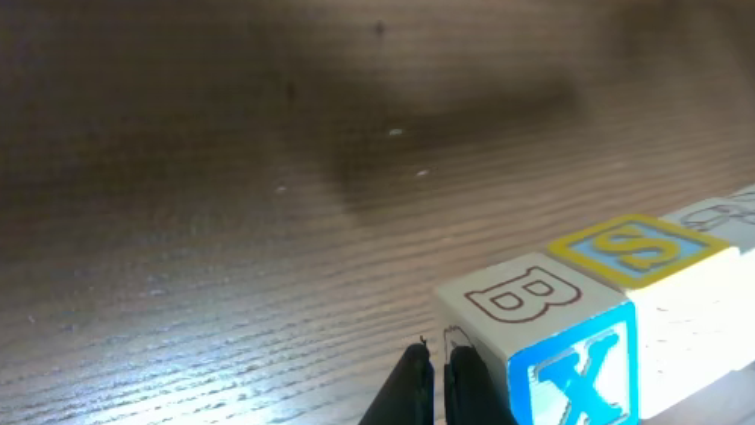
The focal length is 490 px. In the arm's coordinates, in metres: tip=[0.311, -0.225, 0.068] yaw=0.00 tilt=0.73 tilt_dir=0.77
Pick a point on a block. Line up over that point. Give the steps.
Block: at (548, 324)
Spot straight below the gripper: (310, 305)
Error right in the picture ≈ 0.012 m
Error up in the picture ≈ 0.011 m, after correcting for the viewing angle (in raw pixels, the point is below the landing spot)
Picture right, in the arm's axes = (cos(yaw), sin(yaw)) = (cos(0.00), sin(0.00)) = (1.000, 0.000)
Picture up, in the arm's axes = (-sin(yaw), cos(yaw)) = (0.000, 1.000)
Move = error right × picture right + error up × picture up = 0.012 × (1.000, 0.000) + 0.011 × (0.000, 1.000) = (0.012, 0.011) m
Target = tip + move = (0.311, -0.225) + (0.012, 0.011) = (0.323, -0.214) m
Distance to move = √(0.012² + 0.011²) = 0.016 m
Lined up before the move (within 0.02 m)? 0.016 < 0.02, so yes
